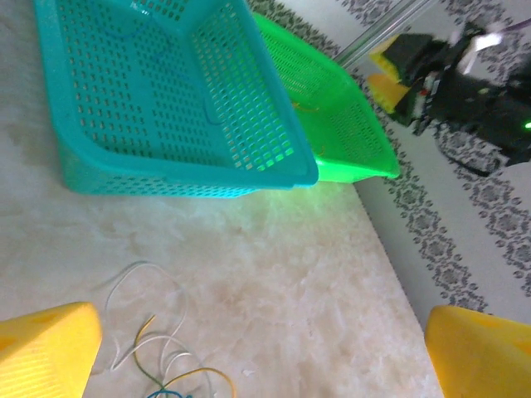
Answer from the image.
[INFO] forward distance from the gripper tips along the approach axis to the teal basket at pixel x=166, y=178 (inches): 5.1
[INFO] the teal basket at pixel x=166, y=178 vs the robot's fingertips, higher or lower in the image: higher
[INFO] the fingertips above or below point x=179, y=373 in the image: above
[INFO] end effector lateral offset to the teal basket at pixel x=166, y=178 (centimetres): 6.3 left
